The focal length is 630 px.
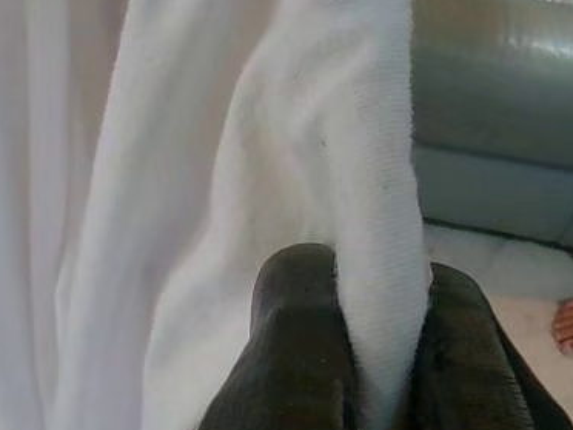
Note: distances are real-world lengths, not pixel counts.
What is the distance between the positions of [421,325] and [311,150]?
0.100 ft

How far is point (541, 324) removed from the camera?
1048mm

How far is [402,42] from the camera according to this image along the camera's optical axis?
77 millimetres

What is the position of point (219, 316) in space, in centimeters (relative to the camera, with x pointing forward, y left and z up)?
(11.4, 1.2, -1.9)

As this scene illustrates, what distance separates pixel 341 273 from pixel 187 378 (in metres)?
0.059

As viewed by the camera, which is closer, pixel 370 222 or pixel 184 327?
pixel 370 222

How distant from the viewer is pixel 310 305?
0.223 feet

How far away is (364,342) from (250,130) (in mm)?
50

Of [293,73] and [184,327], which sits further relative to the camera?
[184,327]

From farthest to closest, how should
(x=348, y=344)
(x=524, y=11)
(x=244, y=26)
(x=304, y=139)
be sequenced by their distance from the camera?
1. (x=524, y=11)
2. (x=244, y=26)
3. (x=304, y=139)
4. (x=348, y=344)

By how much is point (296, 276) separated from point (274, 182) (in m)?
0.032

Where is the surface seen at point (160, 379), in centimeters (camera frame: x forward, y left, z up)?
(12.7, 2.5, -3.3)

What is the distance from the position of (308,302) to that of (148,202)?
6.8cm

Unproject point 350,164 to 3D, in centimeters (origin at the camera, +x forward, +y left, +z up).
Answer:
(7.2, -0.7, 0.6)

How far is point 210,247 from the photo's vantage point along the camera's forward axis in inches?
4.58

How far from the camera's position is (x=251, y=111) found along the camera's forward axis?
105 millimetres

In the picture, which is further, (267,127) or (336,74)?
(267,127)

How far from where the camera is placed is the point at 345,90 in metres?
0.075

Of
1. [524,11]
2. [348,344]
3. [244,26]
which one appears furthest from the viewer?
[524,11]

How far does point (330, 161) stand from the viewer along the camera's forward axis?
0.077 m

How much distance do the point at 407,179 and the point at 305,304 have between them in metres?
0.018

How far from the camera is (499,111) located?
0.887 meters

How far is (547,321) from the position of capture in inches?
41.62
